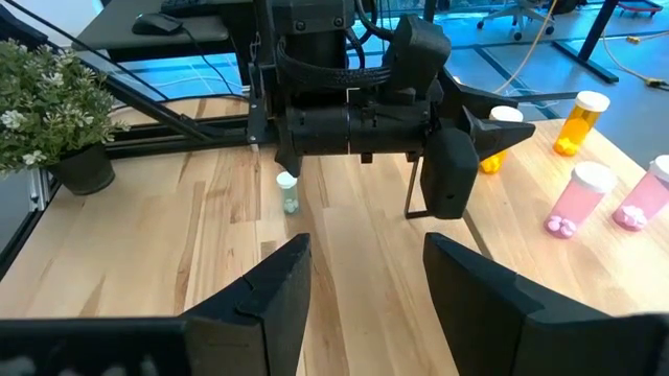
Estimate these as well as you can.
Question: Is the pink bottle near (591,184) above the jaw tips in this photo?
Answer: Yes.

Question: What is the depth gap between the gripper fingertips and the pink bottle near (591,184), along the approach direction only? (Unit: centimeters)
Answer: 12.6 centimeters along the approach axis.

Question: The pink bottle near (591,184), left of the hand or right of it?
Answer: I'd say right.

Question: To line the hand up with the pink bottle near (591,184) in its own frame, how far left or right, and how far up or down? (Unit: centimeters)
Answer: Move 16.4 centimeters to the right and 2.5 centimeters down.

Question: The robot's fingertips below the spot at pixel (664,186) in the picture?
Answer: Yes.

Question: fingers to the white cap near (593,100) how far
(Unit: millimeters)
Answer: 317 millimeters away.

